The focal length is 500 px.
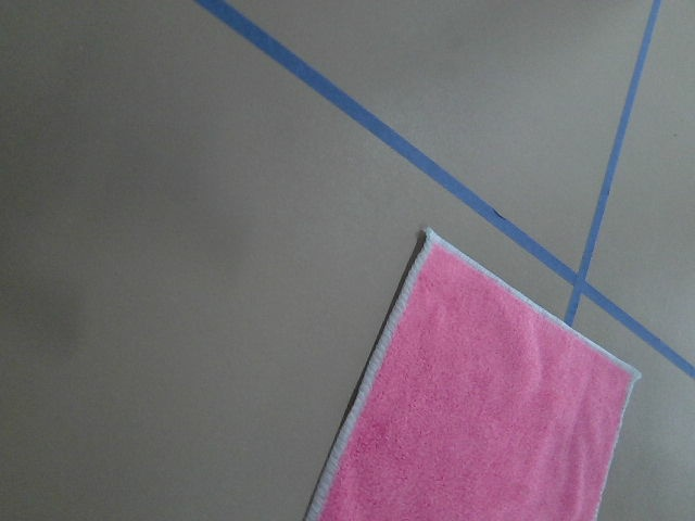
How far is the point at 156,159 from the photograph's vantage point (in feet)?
0.76

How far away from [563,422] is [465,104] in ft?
0.77

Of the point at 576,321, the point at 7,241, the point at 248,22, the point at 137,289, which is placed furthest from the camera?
the point at 576,321

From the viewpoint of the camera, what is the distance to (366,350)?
11.38 inches

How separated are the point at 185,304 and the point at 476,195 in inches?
7.75

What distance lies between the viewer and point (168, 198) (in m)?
0.23

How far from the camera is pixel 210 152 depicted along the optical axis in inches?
9.64

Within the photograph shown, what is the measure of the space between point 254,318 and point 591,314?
0.887ft

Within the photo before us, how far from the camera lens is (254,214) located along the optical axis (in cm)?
25.6

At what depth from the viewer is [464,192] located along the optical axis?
0.33 metres

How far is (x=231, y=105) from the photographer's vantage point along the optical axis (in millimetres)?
251

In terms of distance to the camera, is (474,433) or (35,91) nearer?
(35,91)

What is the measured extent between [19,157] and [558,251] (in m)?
0.34

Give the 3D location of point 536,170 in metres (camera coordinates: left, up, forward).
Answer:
(-0.136, 0.066, 0.362)

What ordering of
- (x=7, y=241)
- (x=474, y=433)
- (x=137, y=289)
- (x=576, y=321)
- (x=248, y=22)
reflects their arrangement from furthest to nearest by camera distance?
(x=576, y=321) → (x=474, y=433) → (x=248, y=22) → (x=137, y=289) → (x=7, y=241)

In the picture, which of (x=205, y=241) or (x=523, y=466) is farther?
(x=523, y=466)

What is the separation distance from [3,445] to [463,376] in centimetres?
24.3

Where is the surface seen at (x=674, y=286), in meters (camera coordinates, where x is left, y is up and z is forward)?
(-0.293, -0.021, 0.450)

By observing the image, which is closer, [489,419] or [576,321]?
[489,419]

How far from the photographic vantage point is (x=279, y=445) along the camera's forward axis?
26.1 cm

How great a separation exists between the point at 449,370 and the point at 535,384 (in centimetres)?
7.7

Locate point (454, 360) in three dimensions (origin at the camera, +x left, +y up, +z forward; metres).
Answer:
(-0.067, -0.062, 0.317)

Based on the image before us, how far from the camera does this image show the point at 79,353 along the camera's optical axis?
0.21 meters
